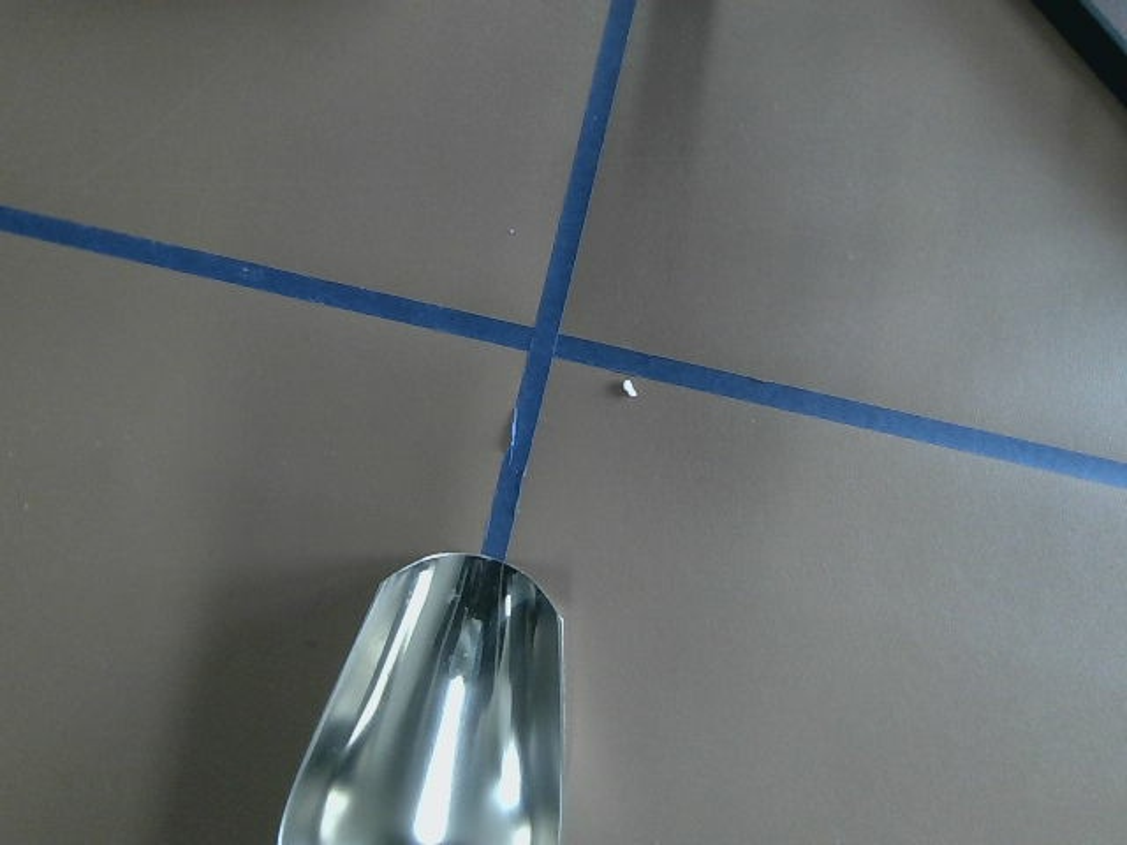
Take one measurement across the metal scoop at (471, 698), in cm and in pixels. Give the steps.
Actual size: about 8.6 cm
Edge pixels: (330, 698), (560, 698)
Size in the image = 560 - 330 = 230 px
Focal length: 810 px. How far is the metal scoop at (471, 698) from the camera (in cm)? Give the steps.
Depth = focal length * actual size / size in the image = 810 * 8.6 / 230 = 30.3 cm
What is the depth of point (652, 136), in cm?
33.3
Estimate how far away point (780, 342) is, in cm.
33.1
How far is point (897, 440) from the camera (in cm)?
33.1
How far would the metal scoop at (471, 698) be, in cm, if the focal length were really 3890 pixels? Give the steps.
Depth = focal length * actual size / size in the image = 3890 * 8.6 / 230 = 145.5 cm
